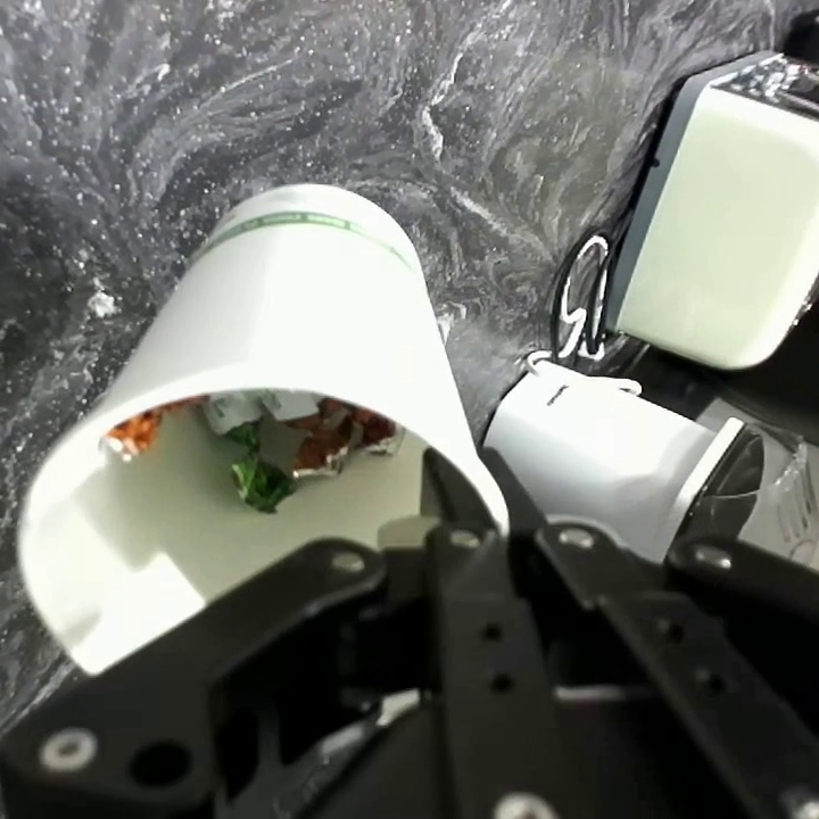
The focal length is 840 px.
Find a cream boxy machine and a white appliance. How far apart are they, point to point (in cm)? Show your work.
Cream boxy machine: at (754, 226), depth ≈ 77.0 cm
White appliance: at (589, 456), depth ≈ 74.1 cm
Offset across the image ≈ 26.5 cm
Depth offset = 77.0 - 74.1 = 2.9 cm
Distance = √(offset across the image² + depth offset²) = √(26.5² + 2.9²) = 26.7 cm
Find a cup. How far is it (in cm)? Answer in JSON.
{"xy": [305, 317], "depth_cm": 14.7}
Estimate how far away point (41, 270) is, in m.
0.309
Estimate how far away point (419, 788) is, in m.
0.082
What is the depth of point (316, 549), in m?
0.121
